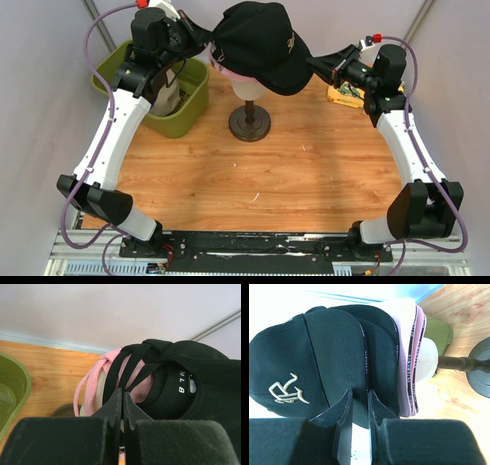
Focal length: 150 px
Lining my fingers up with the pink brim at (407, 359) takes a sideways move of 0.042m right.
The axial distance from the jaws to the pink brim at (407, 359) is 0.015m.
